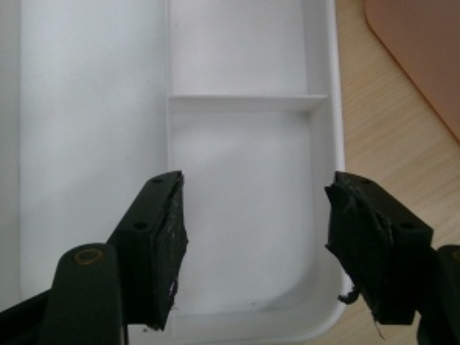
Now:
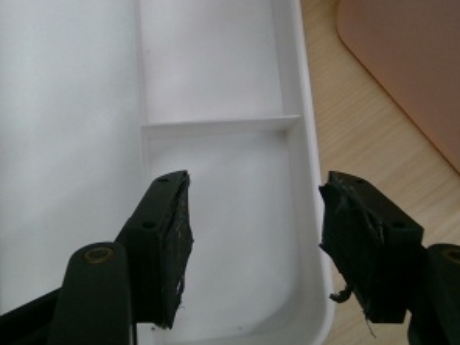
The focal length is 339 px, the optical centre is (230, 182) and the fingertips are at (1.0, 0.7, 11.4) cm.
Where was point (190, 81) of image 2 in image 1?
[216, 56]
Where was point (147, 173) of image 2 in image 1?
[169, 147]
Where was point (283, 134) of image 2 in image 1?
[306, 115]
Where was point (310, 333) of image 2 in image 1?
[323, 312]
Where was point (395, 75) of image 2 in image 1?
[422, 62]
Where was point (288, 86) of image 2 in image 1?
[315, 66]
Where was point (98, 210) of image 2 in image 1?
[119, 183]
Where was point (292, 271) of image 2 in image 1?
[309, 252]
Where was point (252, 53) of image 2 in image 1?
[280, 31]
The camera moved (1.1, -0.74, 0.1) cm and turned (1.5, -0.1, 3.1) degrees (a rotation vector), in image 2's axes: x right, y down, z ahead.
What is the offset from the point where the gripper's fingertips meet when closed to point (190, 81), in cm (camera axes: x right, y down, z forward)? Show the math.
Match in image 1: (216, 56)
Lens distortion: small
Without the rotation = (216, 56) rotated by (-1.5, 0.1, -3.1) degrees = (210, 67)
Shift in x = 210 - 190 = 20 px
Pixels from centre = 210 - 230 = -20 px
Depth = (focal length × move right - pixels from centre × move ahead) / shift = (339 × 1.1 - (-20) × 0.1) / 20 = (372.9 - (-2)) / 20 = 374.9 / 20 = 18.7 cm
Right of the camera = (x - centre x) × depth / focal length = (190 - 230) × 18.7 / 339 = -2.2 cm
Down from the camera = (y - centre y) × depth / focal length = (81 - 182) × 18.7 / 339 = -5.6 cm
Offset = (right, down, depth) - fingertips = (-2.2, -5.6, 18.7) - (1.0, 0.7, 11.4) = (-3.2, -6.3, 7.3) cm
Would closing now pinch that exact spot? no
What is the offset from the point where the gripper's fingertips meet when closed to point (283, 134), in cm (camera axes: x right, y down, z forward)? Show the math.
Match in image 1: (306, 115)
Lens distortion: small
Without the rotation = (306, 115) rotated by (-1.5, 0.1, -3.1) degrees = (303, 120)
Shift in x = 303 - 283 = 20 px
Pixels from centre = 303 - 230 = 73 px
Depth = (focal length × move right - pixels from centre × move ahead) / shift = (339 × 1.1 - 73 × 0.1) / 20 = (372.9 - 7.3) / 20 = 365.6 / 20 = 18.3 cm
Right of the camera = (x - centre x) × depth / focal length = (283 - 230) × 18.3 / 339 = 2.9 cm
Down from the camera = (y - centre y) × depth / focal length = (134 - 182) × 18.3 / 339 = -2.6 cm
Offset = (right, down, depth) - fingertips = (2.9, -2.6, 18.3) - (1.0, 0.7, 11.4) = (1.9, -3.3, 6.9) cm
Would closing now pinch that exact spot? no
